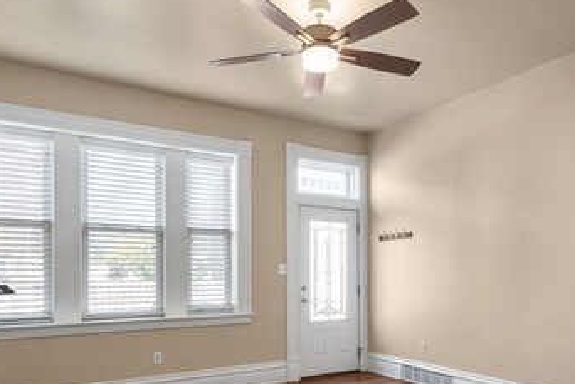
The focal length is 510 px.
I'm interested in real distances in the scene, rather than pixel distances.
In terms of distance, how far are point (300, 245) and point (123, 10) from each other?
310 cm

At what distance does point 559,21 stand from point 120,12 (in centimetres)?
304

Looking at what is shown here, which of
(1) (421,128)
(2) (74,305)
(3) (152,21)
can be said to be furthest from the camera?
(1) (421,128)

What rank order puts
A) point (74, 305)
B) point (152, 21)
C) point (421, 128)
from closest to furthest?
point (152, 21) → point (74, 305) → point (421, 128)

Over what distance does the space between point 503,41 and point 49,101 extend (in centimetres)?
385

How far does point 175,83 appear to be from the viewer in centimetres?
503

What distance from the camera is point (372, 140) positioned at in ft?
21.2

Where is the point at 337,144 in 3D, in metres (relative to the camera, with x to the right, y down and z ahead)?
(0.63, -0.56, 6.31)

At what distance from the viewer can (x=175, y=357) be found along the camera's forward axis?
504cm

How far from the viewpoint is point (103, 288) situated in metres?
4.87

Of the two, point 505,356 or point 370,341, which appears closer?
point 505,356

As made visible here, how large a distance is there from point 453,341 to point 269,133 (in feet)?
9.85

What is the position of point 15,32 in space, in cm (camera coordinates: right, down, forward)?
(-196, -113, 414)

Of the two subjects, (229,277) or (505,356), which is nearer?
(505,356)

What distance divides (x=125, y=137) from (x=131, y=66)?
0.72 meters

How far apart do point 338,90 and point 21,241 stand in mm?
3152

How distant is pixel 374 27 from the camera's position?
9.78 ft

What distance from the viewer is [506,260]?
4466 mm

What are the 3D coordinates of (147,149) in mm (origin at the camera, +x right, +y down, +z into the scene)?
(-1345, -389, 5233)

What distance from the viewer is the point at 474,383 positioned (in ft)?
15.1

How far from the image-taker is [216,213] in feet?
18.1

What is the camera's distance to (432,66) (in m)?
4.43

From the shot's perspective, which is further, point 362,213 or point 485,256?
point 362,213
